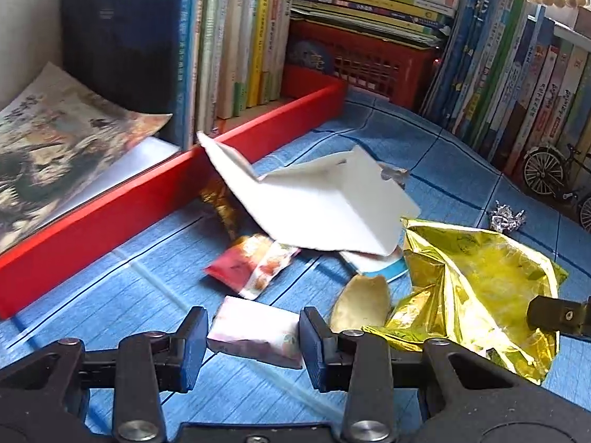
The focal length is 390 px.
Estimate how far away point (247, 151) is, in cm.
41.6
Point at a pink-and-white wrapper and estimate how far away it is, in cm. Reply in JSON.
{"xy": [257, 329], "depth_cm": 13.8}
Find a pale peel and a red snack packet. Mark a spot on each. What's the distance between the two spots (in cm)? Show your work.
Pale peel: pixel (362, 302), depth: about 28.8 cm
Red snack packet: pixel (254, 264), depth: about 30.5 cm
Offset in the image plane: about 8.7 cm
Depth offset = 30.5 - 28.8 = 1.7 cm
Total distance = sqrt(offset in the image plane^2 + depth offset^2) = sqrt(8.7^2 + 1.7^2) = 8.9 cm
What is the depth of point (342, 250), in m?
0.34
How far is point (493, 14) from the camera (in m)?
0.38
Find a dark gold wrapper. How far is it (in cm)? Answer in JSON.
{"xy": [219, 204], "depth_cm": 33.5}
